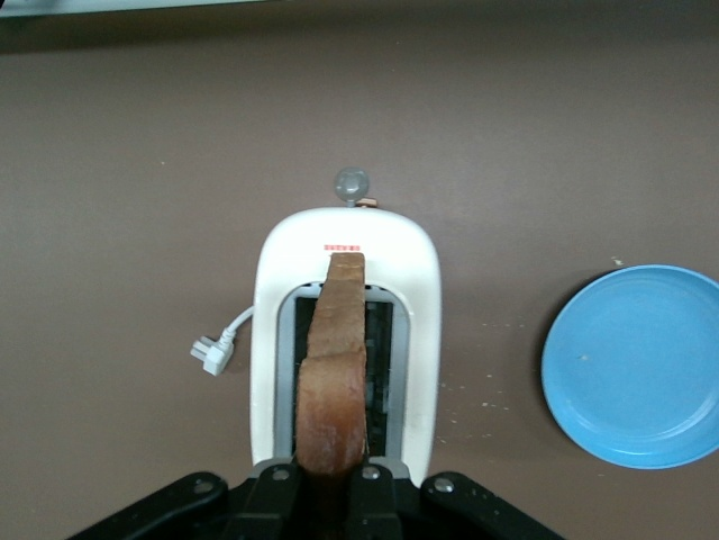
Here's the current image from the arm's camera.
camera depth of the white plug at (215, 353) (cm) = 43.9
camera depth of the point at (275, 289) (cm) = 29.3
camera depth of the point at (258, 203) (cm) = 45.1
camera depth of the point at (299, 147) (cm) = 44.4
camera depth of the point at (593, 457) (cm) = 44.7
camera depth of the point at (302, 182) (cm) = 44.6
